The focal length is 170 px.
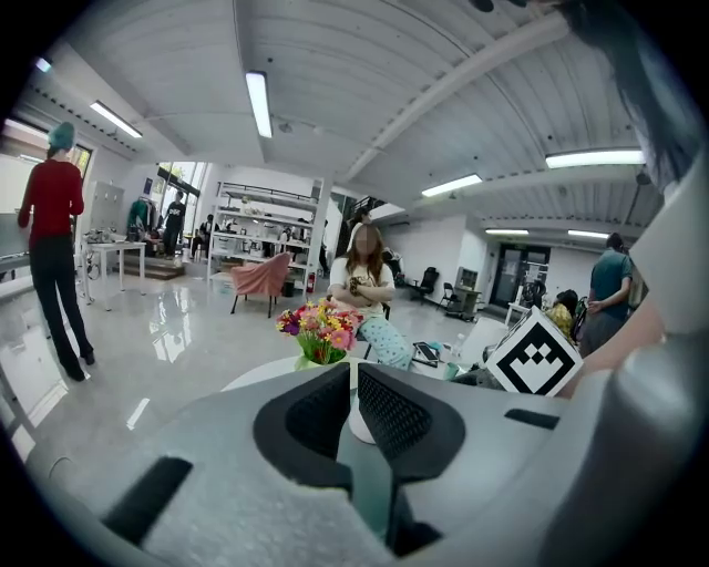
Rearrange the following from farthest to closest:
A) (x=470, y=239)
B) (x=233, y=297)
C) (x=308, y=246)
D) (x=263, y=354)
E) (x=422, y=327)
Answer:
(x=470, y=239) → (x=308, y=246) → (x=422, y=327) → (x=233, y=297) → (x=263, y=354)

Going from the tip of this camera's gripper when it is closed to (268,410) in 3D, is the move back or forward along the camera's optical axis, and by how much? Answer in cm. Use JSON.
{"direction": "back", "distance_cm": 5.1}

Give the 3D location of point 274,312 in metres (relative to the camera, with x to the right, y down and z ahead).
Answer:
(-1.120, 0.414, 2.160)

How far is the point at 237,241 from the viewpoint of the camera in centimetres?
276.2

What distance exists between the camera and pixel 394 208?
4.818m

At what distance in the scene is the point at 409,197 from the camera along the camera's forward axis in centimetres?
415.3

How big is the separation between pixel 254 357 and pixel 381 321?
111.1cm

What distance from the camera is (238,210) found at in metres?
2.714

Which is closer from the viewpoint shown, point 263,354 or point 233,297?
point 263,354

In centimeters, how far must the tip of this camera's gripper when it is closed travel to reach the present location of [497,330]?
80.6

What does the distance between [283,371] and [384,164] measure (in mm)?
3603

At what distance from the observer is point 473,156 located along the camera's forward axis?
1.886 metres

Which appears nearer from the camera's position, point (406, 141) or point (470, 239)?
point (406, 141)

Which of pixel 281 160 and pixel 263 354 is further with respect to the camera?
pixel 281 160

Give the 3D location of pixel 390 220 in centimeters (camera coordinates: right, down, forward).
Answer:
(125.7, -222.5, 571.2)

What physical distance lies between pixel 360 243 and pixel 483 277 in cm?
554.6

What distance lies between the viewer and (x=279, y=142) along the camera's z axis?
2371 mm

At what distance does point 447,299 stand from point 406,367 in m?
3.876

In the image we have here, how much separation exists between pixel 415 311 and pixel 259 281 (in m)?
3.144

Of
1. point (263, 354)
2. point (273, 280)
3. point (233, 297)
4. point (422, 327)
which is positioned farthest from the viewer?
point (422, 327)

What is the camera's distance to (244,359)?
1166 mm

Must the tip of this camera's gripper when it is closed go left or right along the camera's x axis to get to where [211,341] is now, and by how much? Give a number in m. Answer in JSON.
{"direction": "left", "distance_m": 1.349}

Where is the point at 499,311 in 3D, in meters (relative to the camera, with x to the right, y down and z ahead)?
(4.846, 0.974, 4.588)

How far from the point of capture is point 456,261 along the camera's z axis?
167.78 inches

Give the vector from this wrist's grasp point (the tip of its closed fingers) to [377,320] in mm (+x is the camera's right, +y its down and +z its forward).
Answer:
(134, 192, 954)

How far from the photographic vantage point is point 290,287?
297.3cm

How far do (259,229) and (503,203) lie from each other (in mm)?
5243
